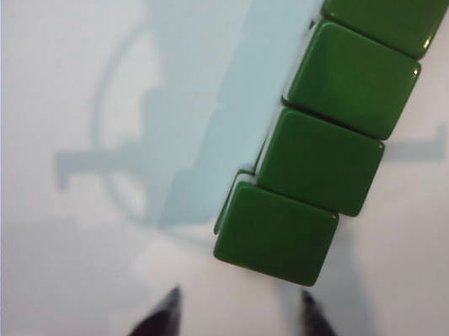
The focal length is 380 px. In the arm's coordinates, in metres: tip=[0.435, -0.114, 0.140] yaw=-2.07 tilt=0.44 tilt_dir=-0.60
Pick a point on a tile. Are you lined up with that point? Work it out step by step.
Tile: at (355, 81)
Going straight down, the gripper lands at: (246, 238)
Gap right in the picture ≈ 0.040 m
Gap up in the picture ≈ 0.063 m
Picture right, in the arm's axes = (cos(yaw), sin(yaw)) = (cos(-2.07), sin(-2.07)) = (-0.479, -0.878)
Picture up, in the arm's axes = (-sin(yaw), cos(yaw)) = (0.878, -0.479)
Move = gap right × picture right + gap up × picture up = 0.040 × (-0.479, -0.878) + 0.063 × (0.878, -0.479) = (0.036, -0.065) m
Goal = tip + move = (0.435, -0.114) + (0.036, -0.065) = (0.471, -0.179) m
Length of the move = √(0.036² + (-0.065)²) = 0.074 m
Lined up (within 0.02 m)? 0.074 ≥ 0.02, so no
